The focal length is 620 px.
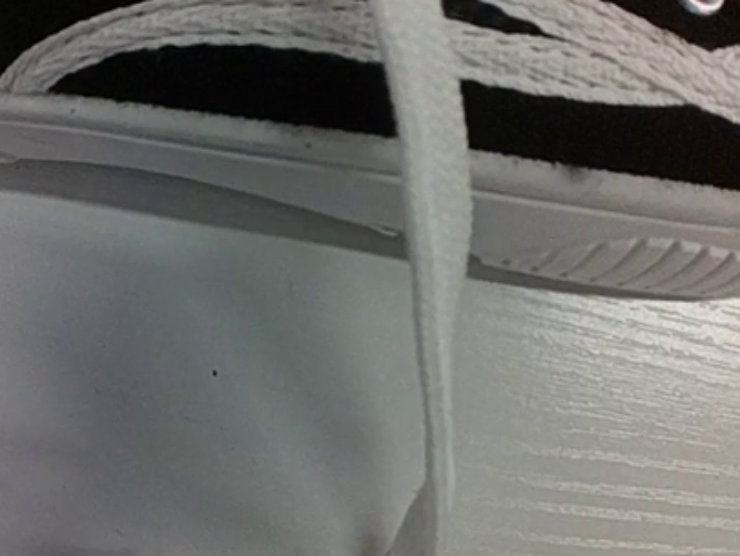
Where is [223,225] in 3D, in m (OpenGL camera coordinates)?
(-0.025, 0.009, -0.104)

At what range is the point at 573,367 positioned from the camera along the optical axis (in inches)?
3.88

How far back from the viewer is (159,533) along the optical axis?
0.100 meters

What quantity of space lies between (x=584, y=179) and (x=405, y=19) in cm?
2.6

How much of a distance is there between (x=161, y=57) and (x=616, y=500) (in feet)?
0.314

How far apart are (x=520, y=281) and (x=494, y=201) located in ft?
0.108

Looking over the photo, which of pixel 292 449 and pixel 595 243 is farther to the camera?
pixel 292 449

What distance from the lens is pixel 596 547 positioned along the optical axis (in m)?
0.095

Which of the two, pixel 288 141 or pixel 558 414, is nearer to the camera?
pixel 288 141

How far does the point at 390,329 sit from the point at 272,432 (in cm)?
2.6

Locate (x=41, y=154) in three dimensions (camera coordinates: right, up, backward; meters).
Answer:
(-0.052, 0.020, -0.088)

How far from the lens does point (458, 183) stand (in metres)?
0.065

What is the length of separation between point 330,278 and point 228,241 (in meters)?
0.019

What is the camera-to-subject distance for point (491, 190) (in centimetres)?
6.8

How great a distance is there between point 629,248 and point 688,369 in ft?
0.119

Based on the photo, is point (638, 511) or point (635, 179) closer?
point (635, 179)

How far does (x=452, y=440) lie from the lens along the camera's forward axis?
9.8 centimetres

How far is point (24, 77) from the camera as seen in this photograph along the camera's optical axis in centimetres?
6.5

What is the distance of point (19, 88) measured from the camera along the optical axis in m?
0.066

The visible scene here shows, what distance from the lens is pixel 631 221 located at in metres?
0.070

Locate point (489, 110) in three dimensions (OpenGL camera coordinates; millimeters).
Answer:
(13, 17, -62)
